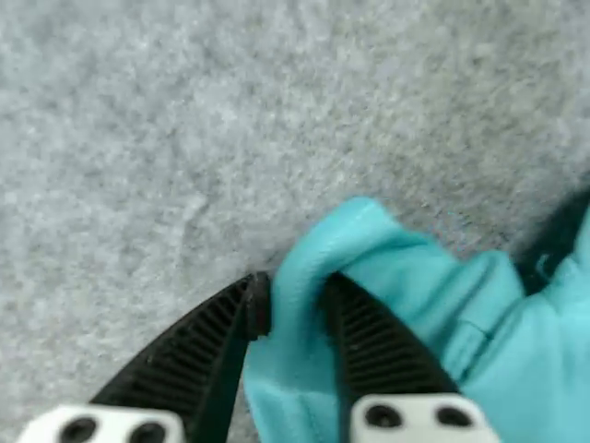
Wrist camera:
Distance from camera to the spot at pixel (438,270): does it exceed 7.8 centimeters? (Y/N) Y
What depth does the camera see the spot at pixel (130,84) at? 10.3 centimeters
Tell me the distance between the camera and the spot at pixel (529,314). 12.1 centimeters
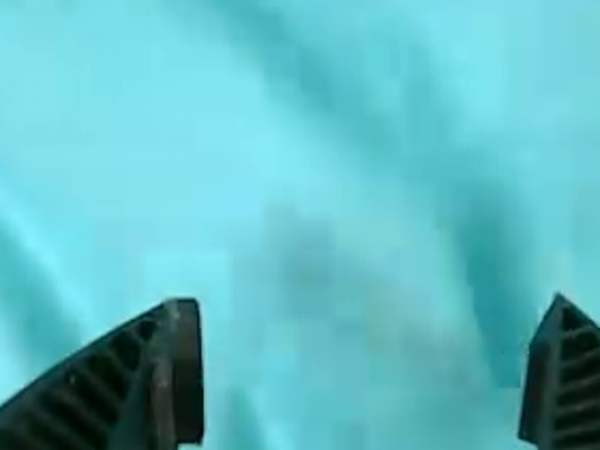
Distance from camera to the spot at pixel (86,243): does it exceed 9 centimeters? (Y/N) Y
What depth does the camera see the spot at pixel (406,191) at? 18.5 centimeters
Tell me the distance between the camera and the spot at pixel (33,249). 17.9 centimeters
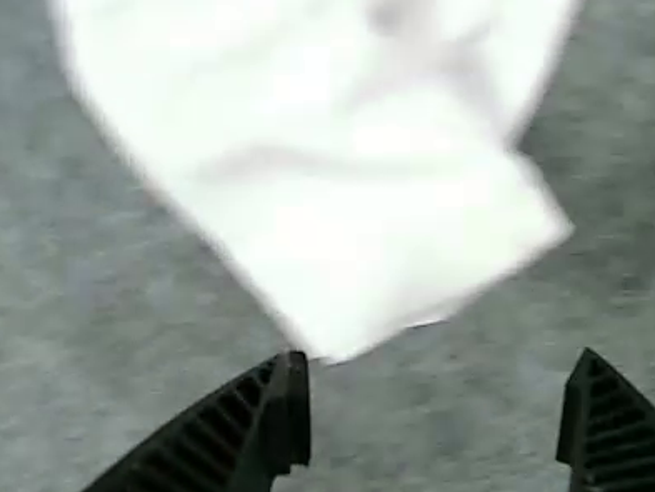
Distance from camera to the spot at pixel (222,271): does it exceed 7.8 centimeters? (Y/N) Y
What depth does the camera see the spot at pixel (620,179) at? 17.7 centimeters
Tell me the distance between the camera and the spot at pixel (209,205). 18.1 centimeters
